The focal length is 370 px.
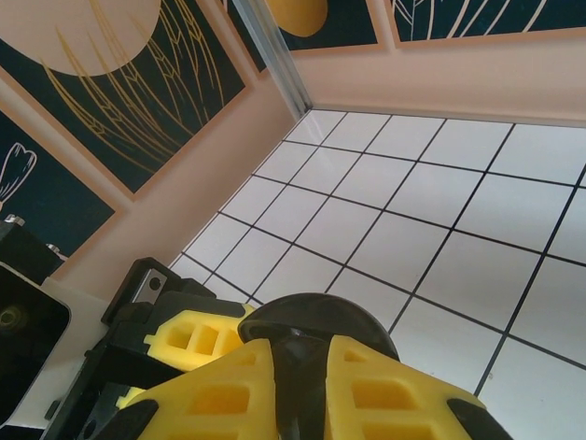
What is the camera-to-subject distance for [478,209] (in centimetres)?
45.4

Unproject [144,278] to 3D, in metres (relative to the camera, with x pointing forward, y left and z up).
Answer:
(0.170, 0.069, -0.027)

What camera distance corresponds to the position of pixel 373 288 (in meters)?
0.447

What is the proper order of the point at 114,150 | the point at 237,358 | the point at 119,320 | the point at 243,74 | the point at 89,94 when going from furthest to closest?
the point at 243,74, the point at 114,150, the point at 89,94, the point at 119,320, the point at 237,358

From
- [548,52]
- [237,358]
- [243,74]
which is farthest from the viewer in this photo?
[243,74]

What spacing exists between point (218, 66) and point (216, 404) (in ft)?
2.370

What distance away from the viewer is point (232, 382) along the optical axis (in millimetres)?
70

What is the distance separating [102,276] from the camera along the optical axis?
2.100 feet

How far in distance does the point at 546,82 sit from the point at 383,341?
546 millimetres

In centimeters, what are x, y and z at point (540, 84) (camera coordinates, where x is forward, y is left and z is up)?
(49.2, -33.2, 18.1)

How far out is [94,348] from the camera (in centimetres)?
15.1

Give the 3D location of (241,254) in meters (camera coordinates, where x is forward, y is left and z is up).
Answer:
(0.591, 0.083, -0.055)

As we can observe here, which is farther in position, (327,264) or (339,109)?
(339,109)

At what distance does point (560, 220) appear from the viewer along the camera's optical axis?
0.400 m

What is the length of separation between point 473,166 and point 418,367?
0.285 meters

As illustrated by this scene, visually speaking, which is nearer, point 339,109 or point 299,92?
point 339,109

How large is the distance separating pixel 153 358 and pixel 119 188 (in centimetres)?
56.4

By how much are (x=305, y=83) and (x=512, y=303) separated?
61.3 cm

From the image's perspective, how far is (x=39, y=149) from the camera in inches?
21.27

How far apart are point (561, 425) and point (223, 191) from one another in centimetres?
60.9

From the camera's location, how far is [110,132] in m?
0.601

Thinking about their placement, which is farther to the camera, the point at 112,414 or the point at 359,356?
the point at 112,414

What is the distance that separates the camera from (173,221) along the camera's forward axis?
705 mm
